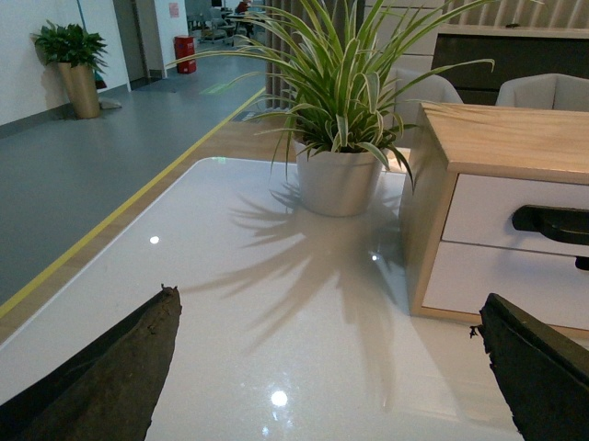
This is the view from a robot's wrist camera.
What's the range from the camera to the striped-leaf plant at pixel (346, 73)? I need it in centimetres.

54.0 cm

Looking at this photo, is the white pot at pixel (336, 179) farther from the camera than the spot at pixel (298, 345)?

yes

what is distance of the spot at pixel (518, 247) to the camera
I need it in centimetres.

39.0 cm

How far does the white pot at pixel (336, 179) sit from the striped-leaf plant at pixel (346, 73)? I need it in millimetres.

171 mm

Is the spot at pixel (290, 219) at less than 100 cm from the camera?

yes

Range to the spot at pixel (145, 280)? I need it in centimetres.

52.5 cm

